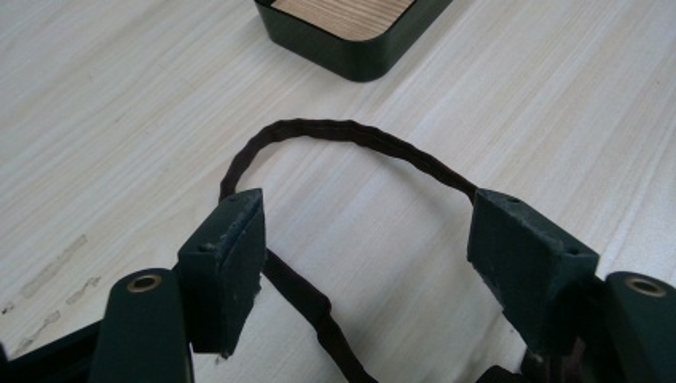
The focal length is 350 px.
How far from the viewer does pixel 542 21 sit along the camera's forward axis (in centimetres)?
21.2

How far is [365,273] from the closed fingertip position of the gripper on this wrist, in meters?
0.055

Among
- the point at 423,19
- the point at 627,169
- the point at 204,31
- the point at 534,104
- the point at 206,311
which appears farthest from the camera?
the point at 204,31

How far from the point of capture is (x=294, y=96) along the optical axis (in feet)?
0.685

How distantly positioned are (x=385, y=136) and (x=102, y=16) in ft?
0.834

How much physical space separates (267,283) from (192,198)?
0.065m

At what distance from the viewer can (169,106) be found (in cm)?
21.8

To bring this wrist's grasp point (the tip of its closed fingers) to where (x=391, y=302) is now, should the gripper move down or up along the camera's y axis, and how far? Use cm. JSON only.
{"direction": "down", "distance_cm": 4.2}

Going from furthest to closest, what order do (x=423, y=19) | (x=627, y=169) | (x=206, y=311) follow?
(x=423, y=19), (x=627, y=169), (x=206, y=311)

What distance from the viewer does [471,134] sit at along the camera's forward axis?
18.2 centimetres

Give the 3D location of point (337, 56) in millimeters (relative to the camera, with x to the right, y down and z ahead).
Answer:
(0, -77, 197)

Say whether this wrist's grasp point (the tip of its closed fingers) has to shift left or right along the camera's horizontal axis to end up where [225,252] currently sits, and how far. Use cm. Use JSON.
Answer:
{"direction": "left", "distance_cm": 3.3}

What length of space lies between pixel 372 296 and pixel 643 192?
13.3cm

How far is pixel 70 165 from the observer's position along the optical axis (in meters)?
0.208

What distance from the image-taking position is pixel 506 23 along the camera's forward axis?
215mm

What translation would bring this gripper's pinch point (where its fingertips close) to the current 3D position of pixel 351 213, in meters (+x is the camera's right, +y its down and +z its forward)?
(-0.003, 0.004, 0.059)

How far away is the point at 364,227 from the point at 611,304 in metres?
0.112

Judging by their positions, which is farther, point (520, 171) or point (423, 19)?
point (423, 19)

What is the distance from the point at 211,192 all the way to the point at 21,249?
0.354ft

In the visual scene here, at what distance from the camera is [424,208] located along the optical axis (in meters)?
0.168

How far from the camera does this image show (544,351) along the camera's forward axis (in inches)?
2.93

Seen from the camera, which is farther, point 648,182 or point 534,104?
point 534,104

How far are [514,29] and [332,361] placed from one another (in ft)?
0.705

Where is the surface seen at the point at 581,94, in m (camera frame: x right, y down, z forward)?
(0.132, -0.052, 0.185)

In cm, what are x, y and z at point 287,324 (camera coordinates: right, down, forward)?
(-2.1, 5.9, 15.2)

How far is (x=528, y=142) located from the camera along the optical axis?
0.577 ft

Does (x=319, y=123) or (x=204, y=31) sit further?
(x=204, y=31)
